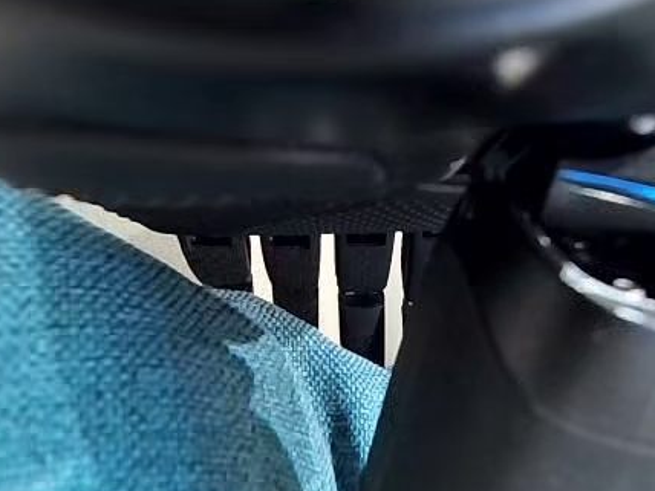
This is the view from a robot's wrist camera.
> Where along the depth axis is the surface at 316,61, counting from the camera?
51 mm
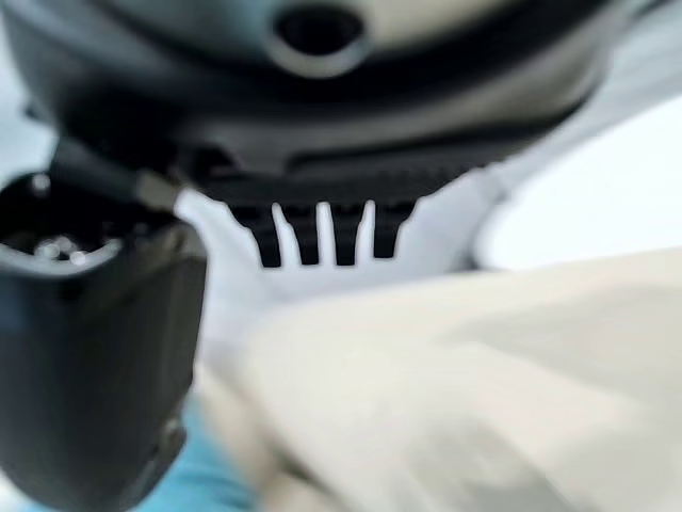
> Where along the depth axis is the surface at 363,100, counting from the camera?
51 mm
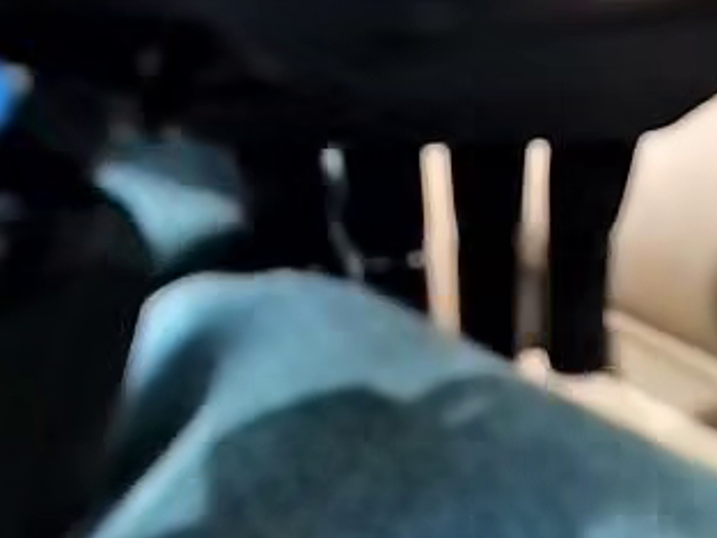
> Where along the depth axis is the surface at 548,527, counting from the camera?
73 mm
